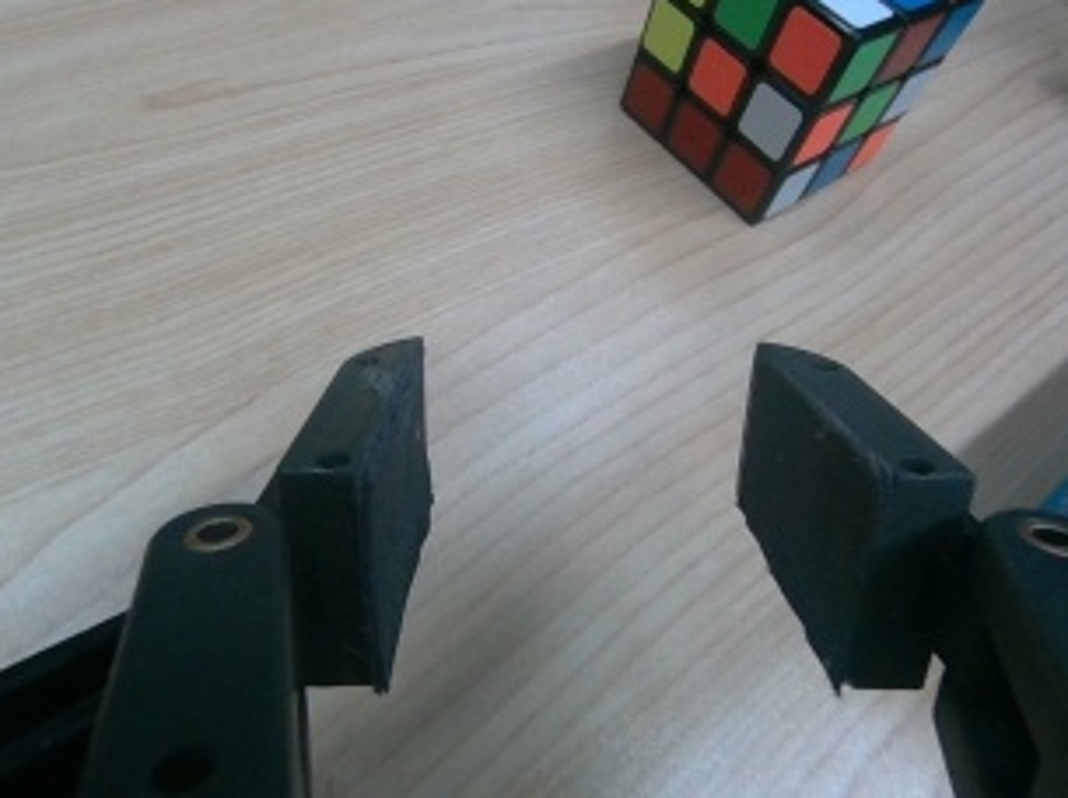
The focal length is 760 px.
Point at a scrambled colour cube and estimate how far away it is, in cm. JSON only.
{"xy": [800, 71], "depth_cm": 17.2}
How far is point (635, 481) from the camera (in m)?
0.157
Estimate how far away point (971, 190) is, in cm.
23.0
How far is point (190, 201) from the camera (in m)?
0.178
